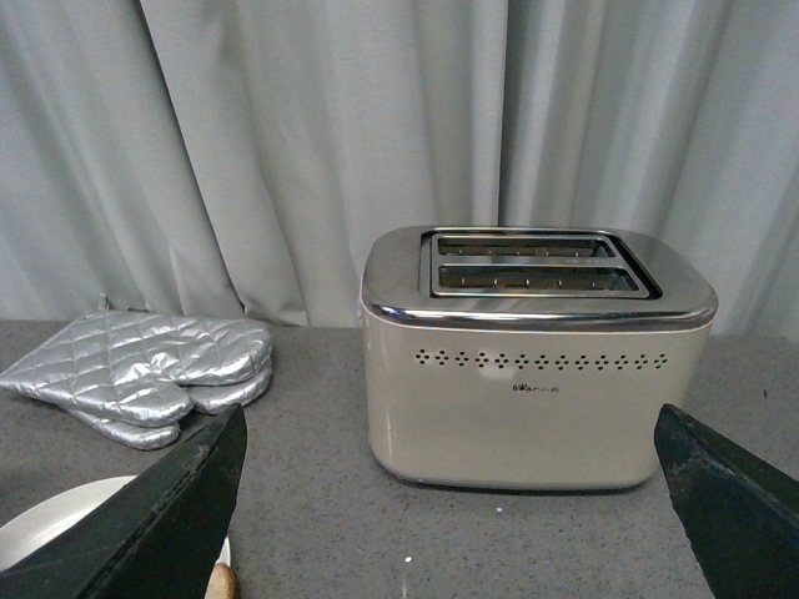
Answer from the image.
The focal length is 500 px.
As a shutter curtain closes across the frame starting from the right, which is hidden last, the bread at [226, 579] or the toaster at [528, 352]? the bread
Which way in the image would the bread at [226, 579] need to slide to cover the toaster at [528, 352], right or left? right
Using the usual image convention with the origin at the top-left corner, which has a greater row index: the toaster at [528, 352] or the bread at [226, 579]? the bread
